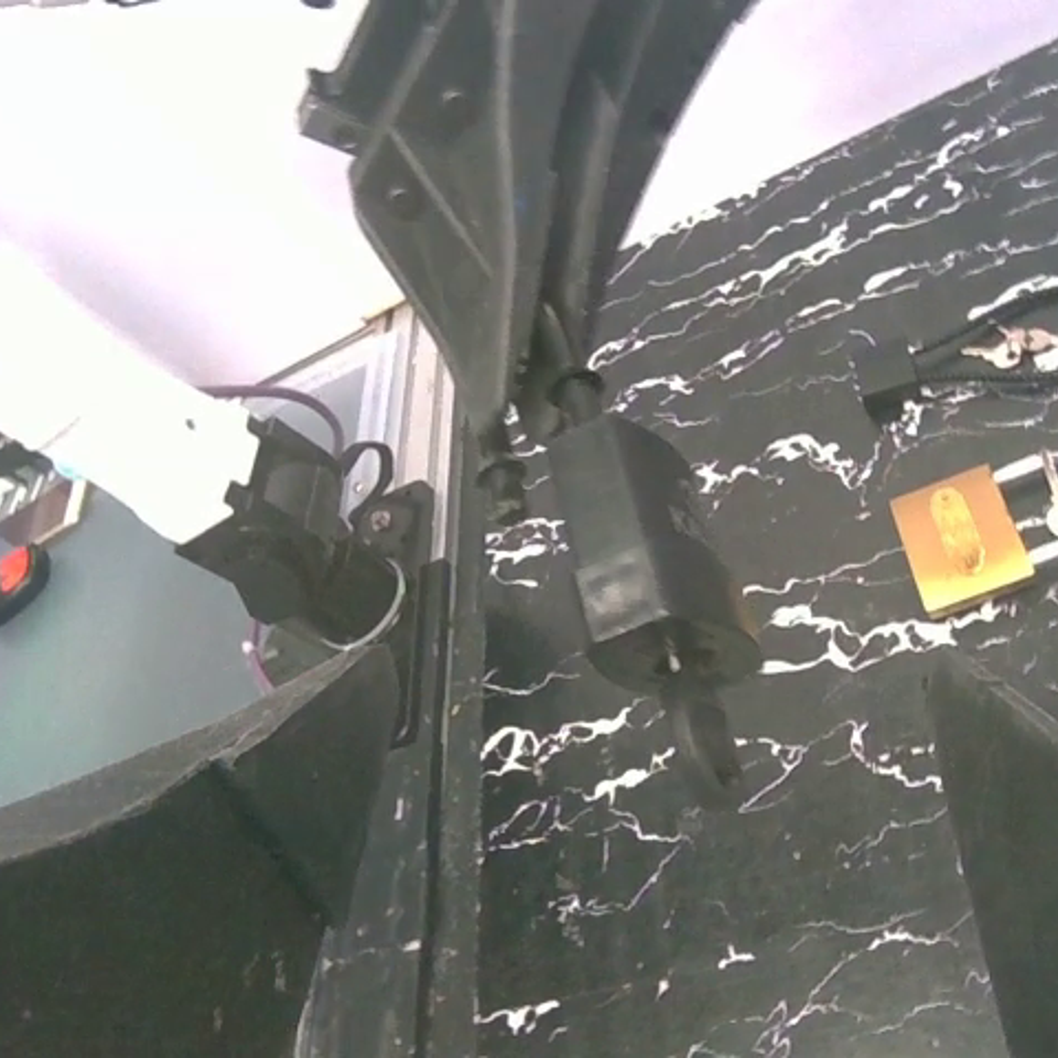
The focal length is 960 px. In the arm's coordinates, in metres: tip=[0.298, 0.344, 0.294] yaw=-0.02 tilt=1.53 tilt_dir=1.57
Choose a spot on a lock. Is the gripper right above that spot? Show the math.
Lock: pixel (973, 560)
Spot straight below the gripper: (977, 1002)
Offset right in the picture ≈ 0.037 m
Offset up in the picture ≈ 0.175 m
Picture right, in the arm's axes = (cos(yaw), sin(yaw)) = (cos(-0.02), sin(-0.02)) = (1.000, -0.020)
Picture up, in the arm's axes = (-sin(yaw), cos(yaw)) = (0.020, 1.000)
Move = offset right * picture right + offset up * picture up = 0.037 * (1.000, -0.020) + 0.175 * (0.020, 1.000) = (0.040, 0.174) m
New position = tip + move = (0.298, 0.344) + (0.040, 0.174) = (0.338, 0.518) m
Distance to move = sqrt(0.040^2 + 0.174^2) = 0.179 m
Lined up (within 0.02 m)? 0.179 >= 0.02, so no
